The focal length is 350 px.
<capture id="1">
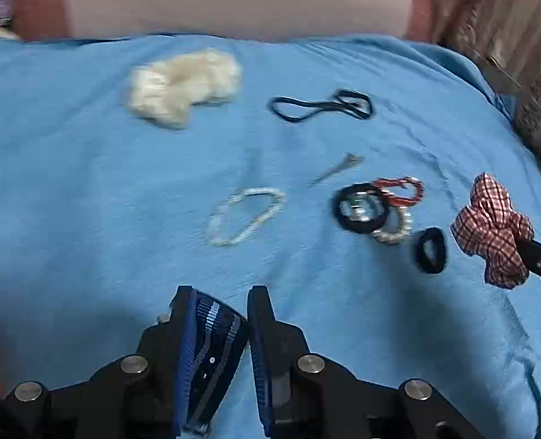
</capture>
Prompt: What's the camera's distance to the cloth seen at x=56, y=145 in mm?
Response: It's roughly 287 millimeters from the lens.

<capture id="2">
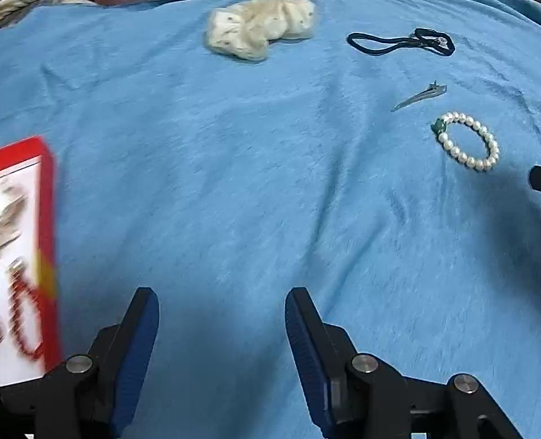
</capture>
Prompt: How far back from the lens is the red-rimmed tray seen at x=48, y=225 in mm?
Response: 215 millimeters or so.

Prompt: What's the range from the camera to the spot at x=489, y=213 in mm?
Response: Approximately 245 millimeters.

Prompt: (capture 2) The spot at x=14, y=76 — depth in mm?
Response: 325 millimeters or so.

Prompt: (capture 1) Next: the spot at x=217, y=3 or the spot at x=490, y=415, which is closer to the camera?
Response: It looks like the spot at x=490, y=415 is nearer.

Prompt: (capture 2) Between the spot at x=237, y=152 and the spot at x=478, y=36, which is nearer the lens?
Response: The spot at x=237, y=152 sits closer.

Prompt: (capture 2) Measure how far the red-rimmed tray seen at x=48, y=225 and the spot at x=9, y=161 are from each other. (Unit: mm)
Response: It's about 91 millimeters.

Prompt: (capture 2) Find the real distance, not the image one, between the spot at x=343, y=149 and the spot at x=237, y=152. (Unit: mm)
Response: roughly 83 millimeters

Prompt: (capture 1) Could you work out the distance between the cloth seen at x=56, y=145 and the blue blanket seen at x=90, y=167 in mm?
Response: The distance is about 53 millimeters.

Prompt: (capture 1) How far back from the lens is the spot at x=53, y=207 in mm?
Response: Depth: 250 millimeters.

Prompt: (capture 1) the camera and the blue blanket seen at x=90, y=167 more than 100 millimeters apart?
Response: Yes.

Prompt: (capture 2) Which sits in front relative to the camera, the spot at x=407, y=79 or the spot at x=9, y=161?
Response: The spot at x=9, y=161 is nearer the lens.

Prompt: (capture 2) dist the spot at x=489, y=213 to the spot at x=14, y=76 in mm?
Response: ~531 millimeters

